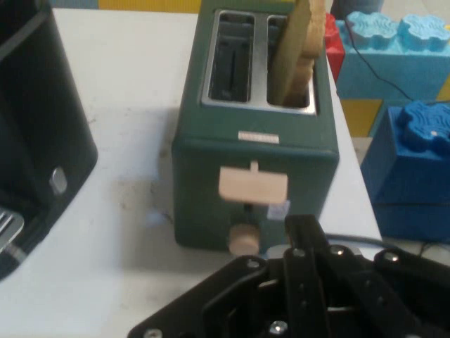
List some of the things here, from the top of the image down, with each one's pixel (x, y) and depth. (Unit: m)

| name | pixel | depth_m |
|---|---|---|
| bread slice | [301, 39] | 0.342 |
| red toy block | [335, 51] | 1.070 |
| light blue toy block | [413, 54] | 1.082 |
| light blue toy block | [382, 110] | 1.224 |
| yellow toy block | [360, 115] | 1.238 |
| black coffee machine | [48, 150] | 0.396 |
| dark blue toy block | [407, 160] | 0.869 |
| green toaster | [243, 163] | 0.316 |

